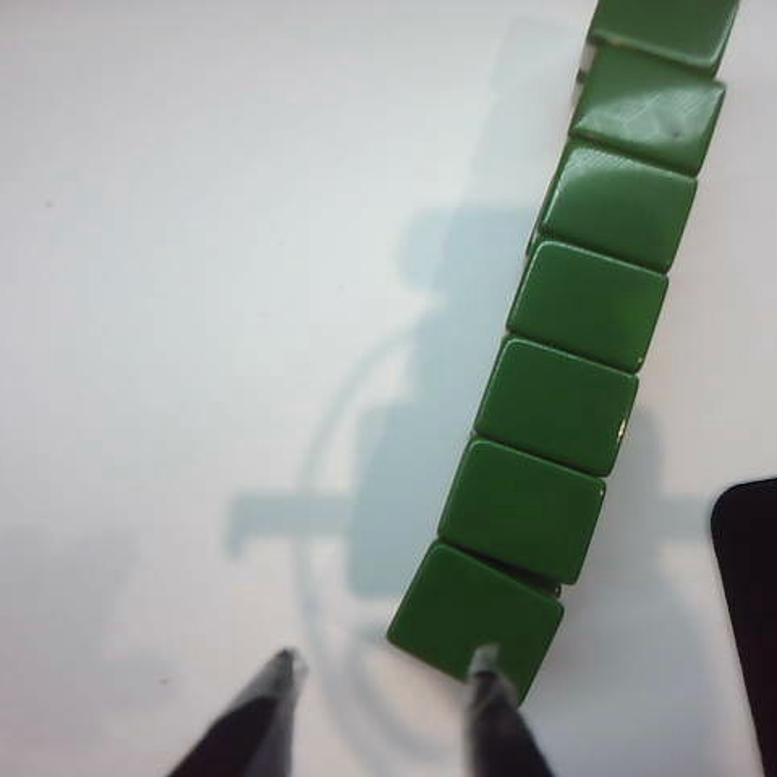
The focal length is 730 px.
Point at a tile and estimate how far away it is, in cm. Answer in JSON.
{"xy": [462, 606], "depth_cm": 21.4}
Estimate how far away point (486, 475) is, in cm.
21.9
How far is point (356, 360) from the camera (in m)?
0.269
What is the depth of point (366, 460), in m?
0.264
